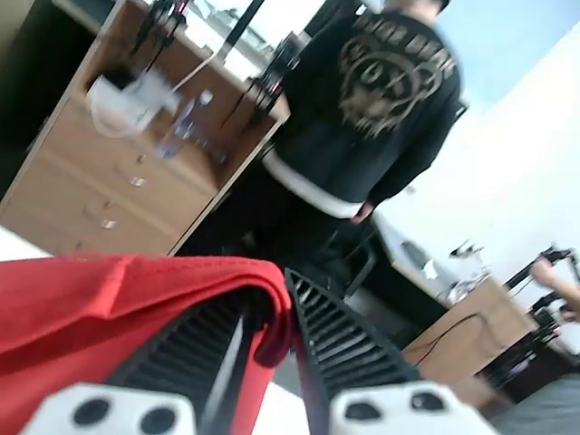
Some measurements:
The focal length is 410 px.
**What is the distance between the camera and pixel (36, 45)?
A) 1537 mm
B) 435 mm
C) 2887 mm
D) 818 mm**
A)

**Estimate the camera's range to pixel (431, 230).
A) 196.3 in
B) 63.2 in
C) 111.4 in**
C)

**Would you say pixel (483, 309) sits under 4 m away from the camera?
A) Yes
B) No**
A)

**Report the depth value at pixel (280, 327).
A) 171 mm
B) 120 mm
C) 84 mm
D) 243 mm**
B)

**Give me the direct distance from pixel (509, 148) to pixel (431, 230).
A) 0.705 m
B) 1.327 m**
A)

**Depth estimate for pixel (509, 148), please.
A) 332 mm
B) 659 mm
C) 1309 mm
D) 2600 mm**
D)

